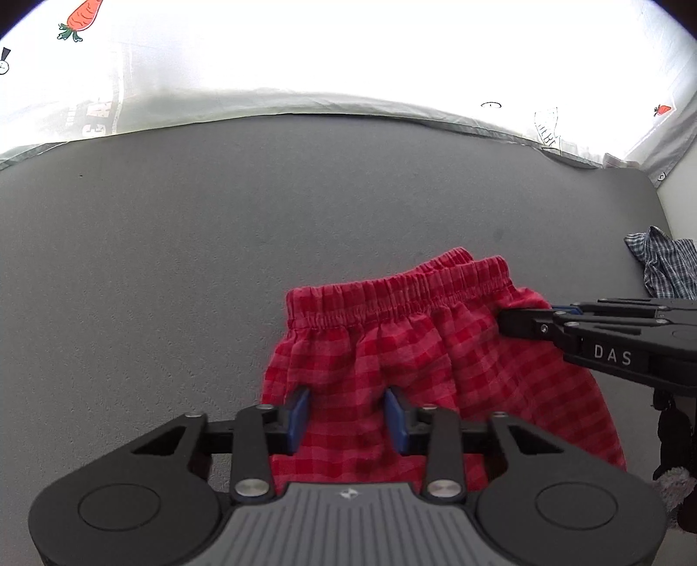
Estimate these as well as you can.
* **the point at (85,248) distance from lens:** 19 centimetres
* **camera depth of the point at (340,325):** 16 centimetres
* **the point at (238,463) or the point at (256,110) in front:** the point at (238,463)
